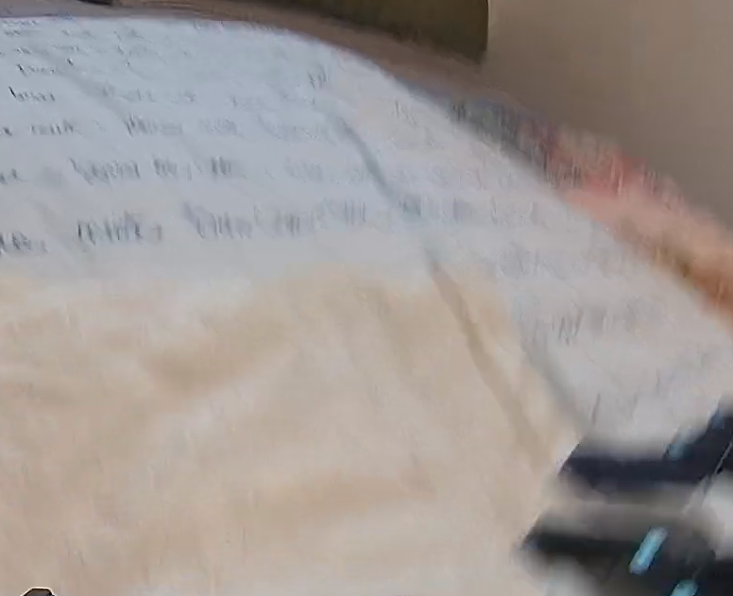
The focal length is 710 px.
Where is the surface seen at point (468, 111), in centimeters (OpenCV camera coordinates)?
(17.8, -31.8, 116.6)

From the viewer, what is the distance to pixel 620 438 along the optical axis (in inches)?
12.76

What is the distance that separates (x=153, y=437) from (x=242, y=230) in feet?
0.560

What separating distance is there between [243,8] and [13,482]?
5.345 feet

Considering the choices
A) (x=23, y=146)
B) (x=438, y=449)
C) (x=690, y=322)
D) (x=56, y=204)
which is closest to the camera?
(x=438, y=449)

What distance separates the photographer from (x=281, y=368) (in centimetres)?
23.6

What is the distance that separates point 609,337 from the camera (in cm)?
43.4

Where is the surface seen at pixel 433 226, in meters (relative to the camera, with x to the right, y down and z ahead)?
(0.044, -0.047, 0.457)

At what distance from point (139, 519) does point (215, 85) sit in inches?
18.45

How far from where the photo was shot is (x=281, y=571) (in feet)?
0.583

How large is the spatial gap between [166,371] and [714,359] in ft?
1.520

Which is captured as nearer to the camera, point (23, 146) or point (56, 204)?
point (56, 204)

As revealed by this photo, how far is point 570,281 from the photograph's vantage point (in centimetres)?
48.9

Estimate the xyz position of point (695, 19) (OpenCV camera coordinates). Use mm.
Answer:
(1016, -878, 1858)

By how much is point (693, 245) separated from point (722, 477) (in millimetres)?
766

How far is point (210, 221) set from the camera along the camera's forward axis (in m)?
0.342

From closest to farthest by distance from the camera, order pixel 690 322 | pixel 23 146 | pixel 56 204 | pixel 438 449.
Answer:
pixel 438 449
pixel 56 204
pixel 23 146
pixel 690 322

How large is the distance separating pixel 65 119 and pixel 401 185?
23.3 cm

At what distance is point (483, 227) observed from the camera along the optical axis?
502 millimetres

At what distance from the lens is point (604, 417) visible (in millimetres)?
335

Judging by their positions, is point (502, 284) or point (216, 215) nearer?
point (216, 215)

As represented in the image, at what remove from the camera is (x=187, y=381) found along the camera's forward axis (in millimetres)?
211

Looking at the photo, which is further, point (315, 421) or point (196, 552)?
point (315, 421)
